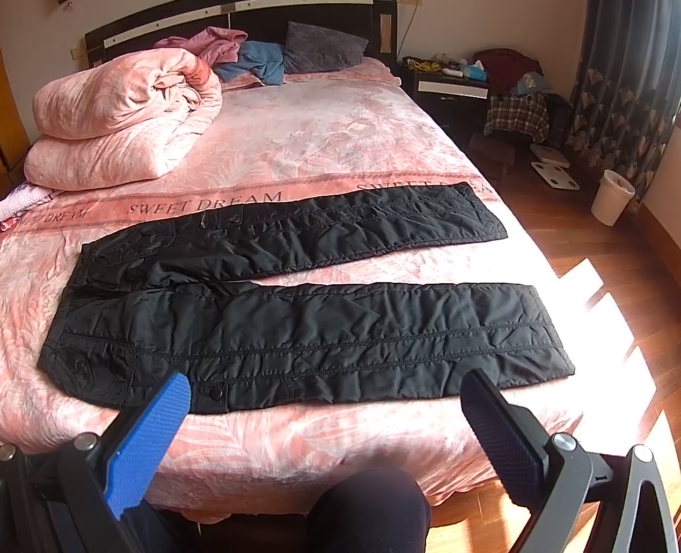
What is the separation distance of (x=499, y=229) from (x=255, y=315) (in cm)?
52.7

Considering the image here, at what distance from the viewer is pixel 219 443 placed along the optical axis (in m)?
0.360

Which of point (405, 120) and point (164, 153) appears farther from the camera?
point (405, 120)

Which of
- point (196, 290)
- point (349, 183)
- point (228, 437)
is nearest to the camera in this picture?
point (228, 437)

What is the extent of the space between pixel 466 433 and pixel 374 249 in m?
0.347

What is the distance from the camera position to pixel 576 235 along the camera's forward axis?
1380mm

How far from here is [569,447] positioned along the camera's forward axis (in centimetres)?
6.5

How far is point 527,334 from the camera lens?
46.1 cm

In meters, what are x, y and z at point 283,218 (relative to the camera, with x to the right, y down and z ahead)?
(-0.113, -0.114, 0.637)

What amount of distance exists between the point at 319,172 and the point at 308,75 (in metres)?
0.962

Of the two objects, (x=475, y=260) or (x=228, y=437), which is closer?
(x=228, y=437)

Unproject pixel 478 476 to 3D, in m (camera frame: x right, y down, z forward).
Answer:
(0.232, 0.327, 0.437)

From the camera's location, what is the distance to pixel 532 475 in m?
0.065

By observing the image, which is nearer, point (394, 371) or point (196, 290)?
point (394, 371)

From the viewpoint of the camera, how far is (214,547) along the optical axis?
0.576 meters

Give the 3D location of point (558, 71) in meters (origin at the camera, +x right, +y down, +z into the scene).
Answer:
(1.651, -1.539, 1.698)

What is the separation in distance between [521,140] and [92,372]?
251.8 centimetres

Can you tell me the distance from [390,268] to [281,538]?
70.6 centimetres

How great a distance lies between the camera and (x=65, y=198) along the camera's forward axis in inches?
30.45

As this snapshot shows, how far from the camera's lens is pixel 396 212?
0.660 meters

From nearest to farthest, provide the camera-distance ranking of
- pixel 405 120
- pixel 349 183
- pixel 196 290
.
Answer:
pixel 196 290
pixel 349 183
pixel 405 120

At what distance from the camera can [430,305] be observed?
0.502m

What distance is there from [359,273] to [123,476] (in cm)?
51.2
